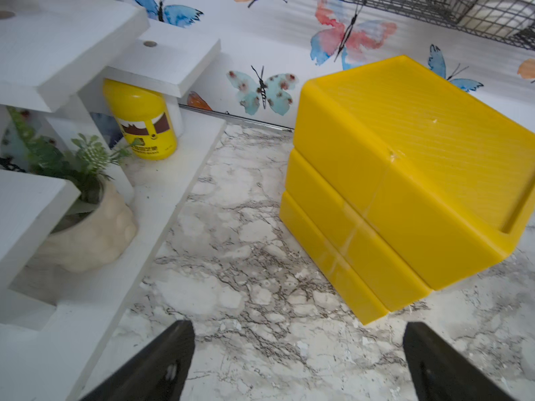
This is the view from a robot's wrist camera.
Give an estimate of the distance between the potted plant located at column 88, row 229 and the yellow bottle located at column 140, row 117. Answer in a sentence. The distance from the potted plant to the yellow bottle is 0.172 meters.
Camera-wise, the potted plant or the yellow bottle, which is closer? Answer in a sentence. Comparing how far the potted plant and the yellow bottle are from the camera, the nearer is the potted plant.
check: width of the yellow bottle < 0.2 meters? Yes
